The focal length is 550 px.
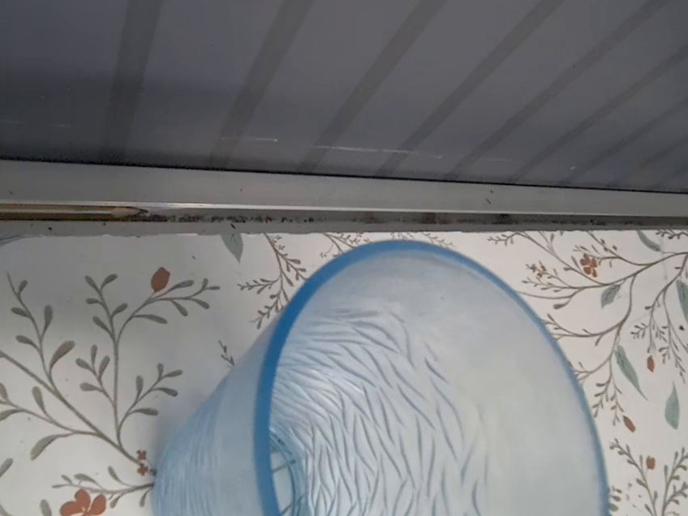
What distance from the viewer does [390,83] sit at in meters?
0.280

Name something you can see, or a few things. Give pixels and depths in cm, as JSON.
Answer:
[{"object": "blue tumbler", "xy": [384, 454], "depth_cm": 18.1}, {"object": "metal rail", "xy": [259, 200], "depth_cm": 29.7}]

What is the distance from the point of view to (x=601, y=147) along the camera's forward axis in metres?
0.409

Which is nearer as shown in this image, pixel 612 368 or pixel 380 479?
pixel 380 479

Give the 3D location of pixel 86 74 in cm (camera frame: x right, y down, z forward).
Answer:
(-10.7, -7.1, 21.7)

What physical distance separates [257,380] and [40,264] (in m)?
0.162

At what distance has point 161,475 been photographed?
0.646ft

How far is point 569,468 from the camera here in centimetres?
12.9

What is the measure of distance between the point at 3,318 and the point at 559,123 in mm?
327

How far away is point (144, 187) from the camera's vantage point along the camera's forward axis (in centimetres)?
26.7

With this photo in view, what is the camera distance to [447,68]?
280 mm

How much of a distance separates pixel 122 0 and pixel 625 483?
34.4cm

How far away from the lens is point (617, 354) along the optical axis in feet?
1.218

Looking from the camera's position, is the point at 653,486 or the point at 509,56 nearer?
the point at 509,56

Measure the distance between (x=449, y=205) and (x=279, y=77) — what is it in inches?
6.29

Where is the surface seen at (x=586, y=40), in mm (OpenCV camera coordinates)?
(117, -99, 292)

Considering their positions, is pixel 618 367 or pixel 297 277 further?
pixel 618 367

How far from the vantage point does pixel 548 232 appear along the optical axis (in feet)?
1.265
